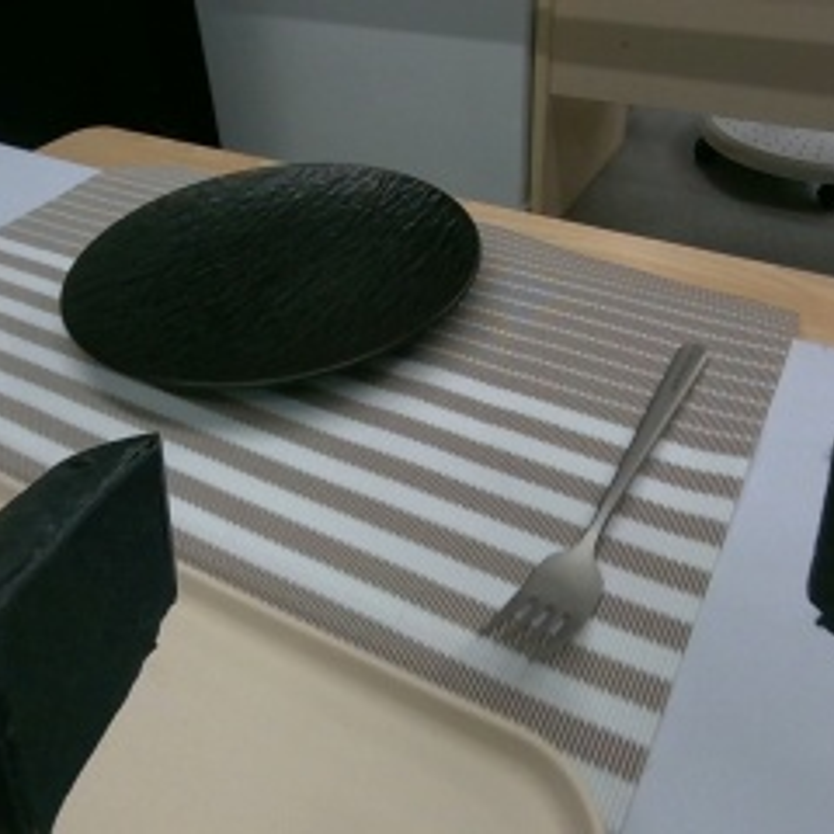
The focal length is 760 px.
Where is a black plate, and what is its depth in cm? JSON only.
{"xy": [283, 269], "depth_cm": 39.7}
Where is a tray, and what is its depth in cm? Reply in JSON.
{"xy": [272, 738], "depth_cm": 21.7}
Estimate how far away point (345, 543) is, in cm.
27.1
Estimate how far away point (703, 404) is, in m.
0.316
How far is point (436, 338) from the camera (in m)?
0.359
